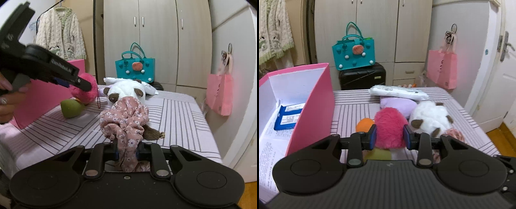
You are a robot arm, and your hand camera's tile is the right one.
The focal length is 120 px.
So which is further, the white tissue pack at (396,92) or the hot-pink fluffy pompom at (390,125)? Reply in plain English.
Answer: Of the white tissue pack at (396,92) and the hot-pink fluffy pompom at (390,125), the more remote from the camera is the white tissue pack.
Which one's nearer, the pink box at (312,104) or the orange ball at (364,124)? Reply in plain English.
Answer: Between the orange ball at (364,124) and the pink box at (312,104), the nearer to the camera turns out to be the pink box.
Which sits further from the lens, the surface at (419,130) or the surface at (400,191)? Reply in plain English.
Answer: As for the surface at (400,191) and the surface at (419,130), the farther away is the surface at (419,130).
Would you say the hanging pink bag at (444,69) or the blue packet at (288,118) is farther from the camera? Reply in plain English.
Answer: Measured from the camera, the farther of the hanging pink bag at (444,69) and the blue packet at (288,118) is the hanging pink bag.
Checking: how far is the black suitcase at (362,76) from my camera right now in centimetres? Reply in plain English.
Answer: The camera sees the black suitcase at (362,76) at a depth of 86 centimetres.
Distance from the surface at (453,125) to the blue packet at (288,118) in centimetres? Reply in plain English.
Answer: The actual distance between the blue packet at (288,118) and the surface at (453,125) is close to 41 centimetres.
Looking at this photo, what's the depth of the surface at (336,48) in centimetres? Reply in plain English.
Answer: The scene depth at the surface at (336,48) is 72 centimetres.
